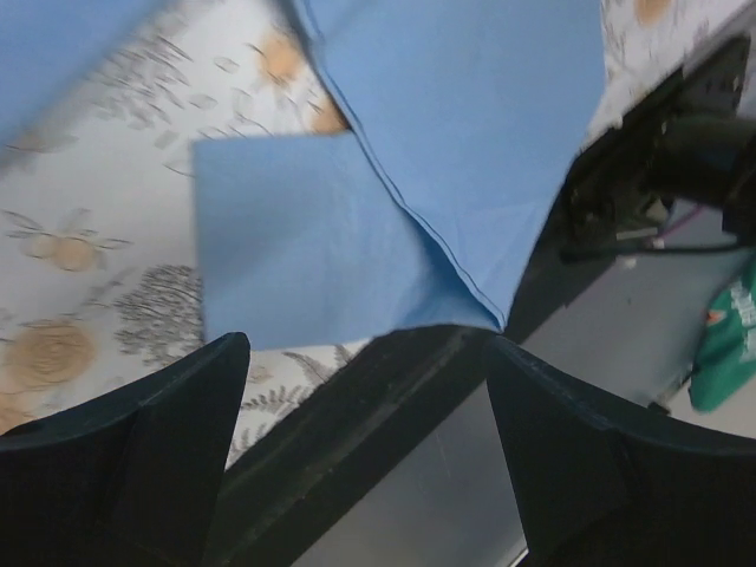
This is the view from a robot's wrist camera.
Lining my fingers up with the blue cloth at x=468, y=99 takes a sideways move of 4.8 cm to the right.
The remaining forward travel before the fingers are even with the blue cloth at x=468, y=99 is 12.6 cm.
